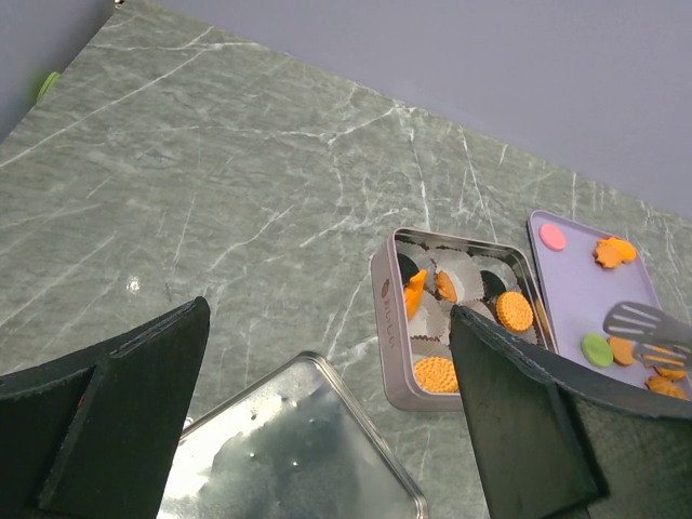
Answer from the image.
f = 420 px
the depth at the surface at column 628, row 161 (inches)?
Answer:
That's 29.2 inches.
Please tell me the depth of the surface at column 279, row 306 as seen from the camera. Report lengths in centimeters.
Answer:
The surface at column 279, row 306 sits about 42.5 centimeters away.
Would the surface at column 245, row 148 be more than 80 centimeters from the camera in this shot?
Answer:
No
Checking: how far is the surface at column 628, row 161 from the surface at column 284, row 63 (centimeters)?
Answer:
Straight line: 61.6 centimeters.
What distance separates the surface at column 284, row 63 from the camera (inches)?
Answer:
Its depth is about 24.8 inches.
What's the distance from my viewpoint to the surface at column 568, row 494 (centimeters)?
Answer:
7.2 centimeters.
